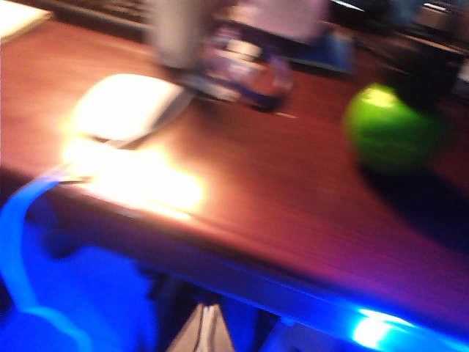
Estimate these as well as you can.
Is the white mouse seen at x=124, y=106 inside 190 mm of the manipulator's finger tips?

no

